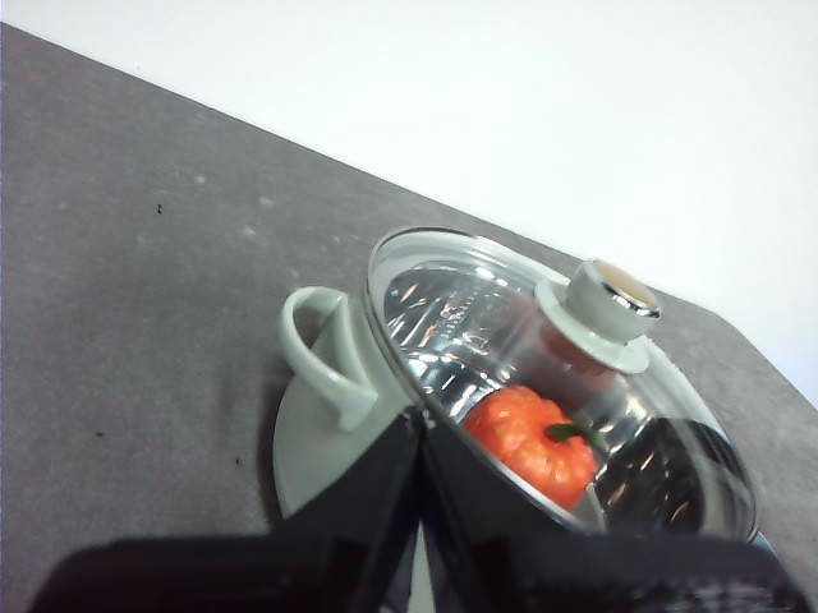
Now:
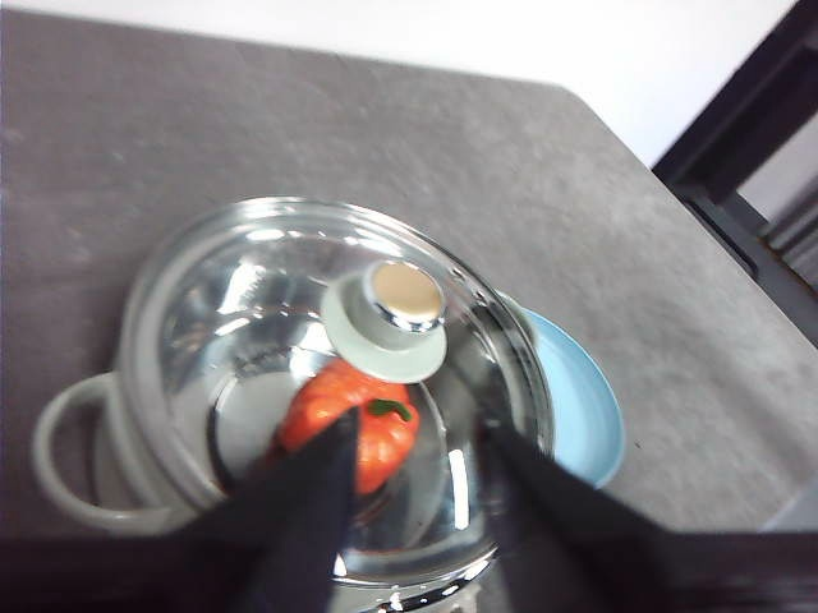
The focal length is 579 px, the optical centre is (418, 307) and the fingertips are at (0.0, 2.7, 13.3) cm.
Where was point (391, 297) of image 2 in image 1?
[612, 283]
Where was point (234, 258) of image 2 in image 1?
[451, 279]
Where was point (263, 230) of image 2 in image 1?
[477, 265]
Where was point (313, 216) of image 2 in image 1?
[518, 267]
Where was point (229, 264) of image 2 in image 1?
[443, 283]
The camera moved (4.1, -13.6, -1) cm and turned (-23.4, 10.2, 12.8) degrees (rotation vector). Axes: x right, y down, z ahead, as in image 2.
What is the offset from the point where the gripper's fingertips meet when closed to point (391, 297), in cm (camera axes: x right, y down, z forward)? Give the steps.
In image 1: (612, 283)
Lens distortion: small
With the camera's turn undone = (612, 283) rotated by (23.4, -10.2, -12.8) degrees = (480, -1)
Shift in y = -1 − 297 = -298 px
Pixels from centre = -1 − 307 = -308 px
Depth = (focal length × move down − pixels from centre × move ahead) ÷ shift = (579 × (-13.6) − (-308) × (-1)) ÷ (-298) = (-7874.4 − 308) ÷ (-298) = -8182.4 ÷ (-298) = 27.5 cm
Right of the camera = (x − centre x) × depth ÷ focal length = (391 − 418) × 27.5 ÷ 579 = -1.3 cm
Down from the camera = (y − centre y) × depth ÷ focal length = (297 − 307) × 27.5 ÷ 579 = -0.5 cm
From the fingertips = (right, down, depth) − fingertips = (-1.3, -0.5, 27.5) − (0.0, 2.7, 13.3) = (-1.3, -3.2, 14.2) cm
Is that point where the fingertips would close? no
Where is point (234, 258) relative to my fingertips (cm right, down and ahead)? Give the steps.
In image 1: (451, 279)
Lens distortion: small
With the camera's turn undone = (451, 279) rotated by (23.4, -10.2, -12.8) degrees = (308, 27)
Shift in y = 27 − 258 = -231 px
Pixels from centre = 27 − 307 = -280 px
Depth = (focal length × move down − pixels from centre × move ahead) ÷ shift = (579 × (-13.6) − (-280) × (-1)) ÷ (-231) = (-7874.4 − 280) ÷ (-231) = -8154.4 ÷ (-231) = 35.3 cm
Right of the camera = (x − centre x) × depth ÷ focal length = (234 − 418) × 35.3 ÷ 579 = -11.2 cm
Down from the camera = (y − centre y) × depth ÷ focal length = (258 − 307) × 35.3 ÷ 579 = -3.0 cm
From the fingertips = (right, down, depth) − fingertips = (-11.2, -3.0, 35.3) − (0.0, 2.7, 13.3) = (-11.2, -5.7, 22.0) cm
Is that point where the fingertips would close? no
